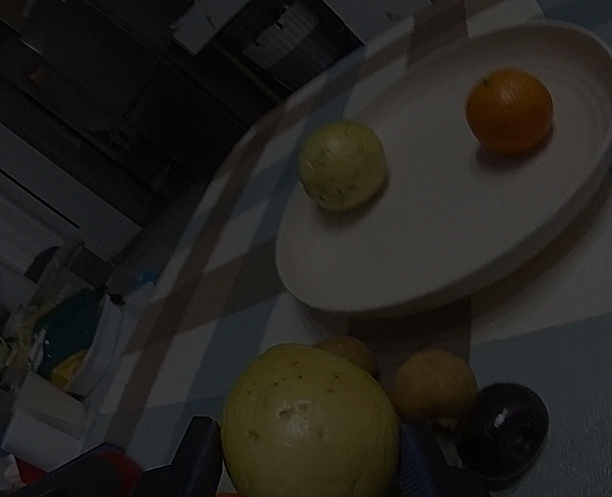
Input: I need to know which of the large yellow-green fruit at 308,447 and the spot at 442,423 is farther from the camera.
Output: the spot at 442,423
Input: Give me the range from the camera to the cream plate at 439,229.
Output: around 20.8 cm
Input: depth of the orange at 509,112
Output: around 17.9 cm
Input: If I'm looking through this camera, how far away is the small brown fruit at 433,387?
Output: around 13.0 cm
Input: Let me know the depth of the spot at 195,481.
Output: around 8.8 cm
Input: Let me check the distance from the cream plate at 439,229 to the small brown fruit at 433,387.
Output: around 9.6 cm
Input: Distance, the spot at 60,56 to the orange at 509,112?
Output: around 254.3 cm
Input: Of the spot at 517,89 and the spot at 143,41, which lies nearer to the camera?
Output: the spot at 517,89
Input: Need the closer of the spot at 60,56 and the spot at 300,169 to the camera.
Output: the spot at 300,169
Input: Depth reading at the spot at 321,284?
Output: around 23.1 cm
